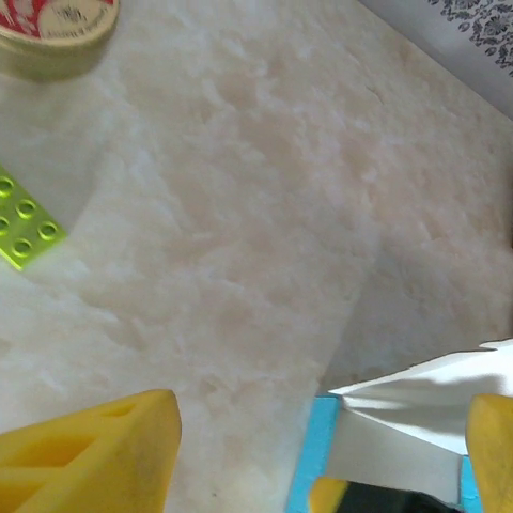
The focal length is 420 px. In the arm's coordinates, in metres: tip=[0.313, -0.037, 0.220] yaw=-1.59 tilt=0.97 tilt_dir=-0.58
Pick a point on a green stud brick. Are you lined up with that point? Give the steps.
Green stud brick: at (21, 229)
Spot straight below the gripper: (110, 403)
Error right in the image ≈ -0.063 m
Error up in the image ≈ 0.092 m
Image right, in the arm's axes = (cos(yaw), sin(yaw)) = (cos(-1.59), sin(-1.59)) = (-0.019, -1.000)
Image up, in the arm's axes = (-sin(yaw), cos(yaw)) = (1.000, -0.019)
Move = error right * image right + error up * image up = -0.063 * (-0.019, -1.000) + 0.092 * (1.000, -0.019) = (0.093, 0.061) m
Target = tip + move = (0.313, -0.037) + (0.093, 0.061) = (0.406, 0.024) m
Length of the move = sqrt(0.093^2 + 0.061^2) = 0.111 m
Lined up (within 0.02 m)? 0.111 >= 0.02, so no
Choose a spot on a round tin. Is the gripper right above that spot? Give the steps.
Round tin: at (39, 40)
Spot straight below the gripper: (110, 403)
Error right in the image ≈ -0.077 m
Error up in the image ≈ 0.195 m
Image right, in the arm's axes = (cos(yaw), sin(yaw)) = (cos(-1.59), sin(-1.59)) = (-0.019, -1.000)
Image up, in the arm's axes = (-sin(yaw), cos(yaw)) = (1.000, -0.019)
Move = error right * image right + error up * image up = -0.077 * (-0.019, -1.000) + 0.195 * (1.000, -0.019) = (0.196, 0.073) m
Target = tip + move = (0.313, -0.037) + (0.196, 0.073) = (0.509, 0.036) m
Length of the move = sqrt(0.196^2 + 0.073^2) = 0.209 m
Lined up (within 0.02 m)? 0.209 >= 0.02, so no
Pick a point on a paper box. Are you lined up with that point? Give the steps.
Paper box: at (389, 432)
Spot straight below the gripper: (110, 403)
Error right in the image ≈ 0.232 m
Error up in the image ≈ -0.024 m
Image right, in the arm's axes = (cos(yaw), sin(yaw)) = (cos(-1.59), sin(-1.59)) = (-0.019, -1.000)
Image up, in the arm's axes = (-sin(yaw), cos(yaw)) = (1.000, -0.019)
Move = error right * image right + error up * image up = 0.232 * (-0.019, -1.000) + (-0.024) * (1.000, -0.019) = (-0.028, -0.232) m
Target = tip + move = (0.313, -0.037) + (-0.028, -0.232) = (0.285, -0.269) m
Length of the move = sqrt((-0.028)^2 + (-0.232)^2) = 0.234 m
Lined up (within 0.02 m)? 0.234 >= 0.02, so no
